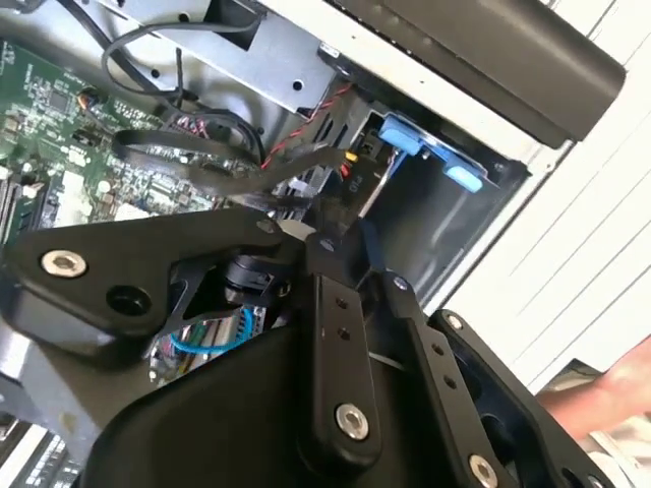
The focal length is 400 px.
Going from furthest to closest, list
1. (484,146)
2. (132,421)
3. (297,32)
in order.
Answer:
(297,32) → (484,146) → (132,421)

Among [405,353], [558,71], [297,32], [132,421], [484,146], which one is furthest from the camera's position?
[297,32]

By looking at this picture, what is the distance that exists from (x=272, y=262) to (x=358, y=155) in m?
0.075

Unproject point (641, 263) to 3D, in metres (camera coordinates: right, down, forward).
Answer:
(0.302, 0.021, 0.380)

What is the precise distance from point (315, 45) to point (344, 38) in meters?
0.070

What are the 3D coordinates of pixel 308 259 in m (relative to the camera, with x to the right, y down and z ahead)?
(-0.004, 0.005, 0.111)

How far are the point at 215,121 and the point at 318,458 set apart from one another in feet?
0.859

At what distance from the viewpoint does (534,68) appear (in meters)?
0.140

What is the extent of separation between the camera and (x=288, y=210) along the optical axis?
0.528ft

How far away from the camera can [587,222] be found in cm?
35.5

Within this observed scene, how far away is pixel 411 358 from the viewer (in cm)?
9.3

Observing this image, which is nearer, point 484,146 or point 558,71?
point 558,71

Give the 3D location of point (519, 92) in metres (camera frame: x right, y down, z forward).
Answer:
(0.070, -0.054, 0.142)

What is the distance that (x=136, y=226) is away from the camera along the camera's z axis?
0.087m

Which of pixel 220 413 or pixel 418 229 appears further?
pixel 418 229

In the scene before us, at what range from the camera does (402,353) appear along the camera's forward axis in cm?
9.7

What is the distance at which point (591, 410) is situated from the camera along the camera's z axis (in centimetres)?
59.9

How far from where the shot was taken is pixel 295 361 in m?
0.082

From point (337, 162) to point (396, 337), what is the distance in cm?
8.2

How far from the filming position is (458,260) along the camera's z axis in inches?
7.11

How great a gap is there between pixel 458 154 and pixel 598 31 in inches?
8.57

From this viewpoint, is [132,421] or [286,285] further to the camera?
[286,285]
